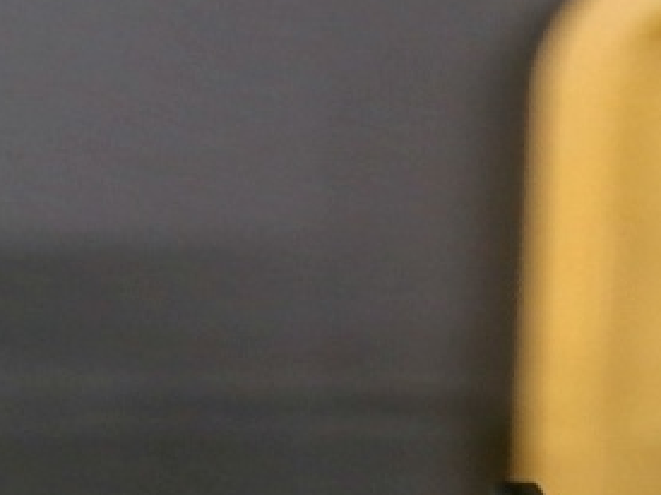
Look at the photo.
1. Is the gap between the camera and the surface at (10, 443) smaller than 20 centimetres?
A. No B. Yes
A
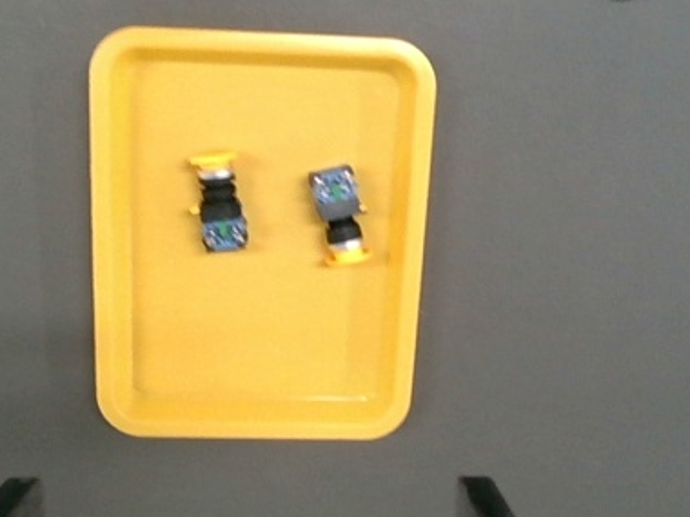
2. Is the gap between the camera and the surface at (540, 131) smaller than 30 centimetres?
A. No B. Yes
A
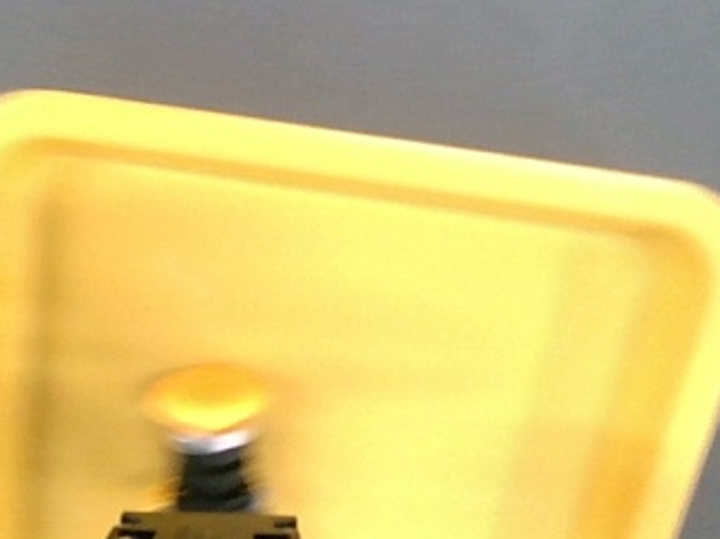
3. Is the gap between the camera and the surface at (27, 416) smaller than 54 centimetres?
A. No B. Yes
B
